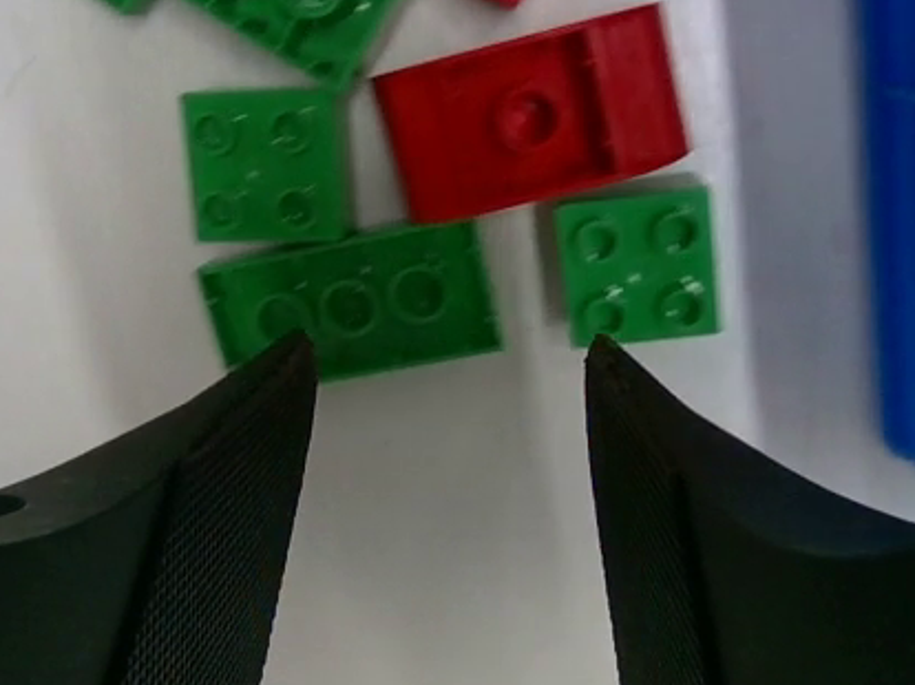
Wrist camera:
Q: Would moving the gripper rightward in the image take it from the long green brick at 350,301 toward the small square green brick at 637,261?
A: Yes
Q: Trimming the image from the bottom edge upward, which of the small square green brick at 637,261 or the red brick at 531,124 stays visible longer?
A: The red brick
Q: For the red brick at 531,124 to have a smaller x coordinate than the long green brick at 350,301, which way must the x-axis increase across the image: left or right?
A: Left
Q: After mirroring the image left-to-right, which would appear higher, the small square green brick at 637,261 or the red brick at 531,124?
A: The red brick
